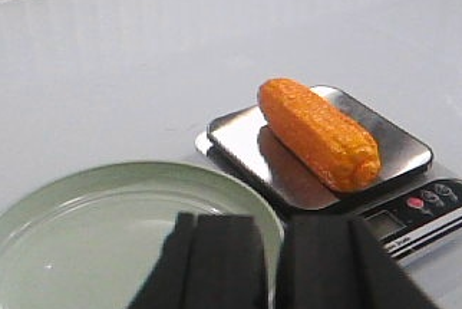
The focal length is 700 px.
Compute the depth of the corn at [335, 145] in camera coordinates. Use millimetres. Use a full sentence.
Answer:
Seen from the camera, the corn at [335, 145] lies at a depth of 479 mm.
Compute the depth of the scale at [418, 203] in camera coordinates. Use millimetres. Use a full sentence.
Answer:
Seen from the camera, the scale at [418, 203] lies at a depth of 504 mm.
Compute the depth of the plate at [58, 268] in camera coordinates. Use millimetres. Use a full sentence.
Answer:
Seen from the camera, the plate at [58, 268] lies at a depth of 456 mm.
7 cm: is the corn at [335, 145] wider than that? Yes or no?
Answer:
No
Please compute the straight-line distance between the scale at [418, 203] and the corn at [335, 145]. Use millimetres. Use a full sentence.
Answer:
In the real scene, the scale at [418, 203] and the corn at [335, 145] are separated by 79 mm, point to point.
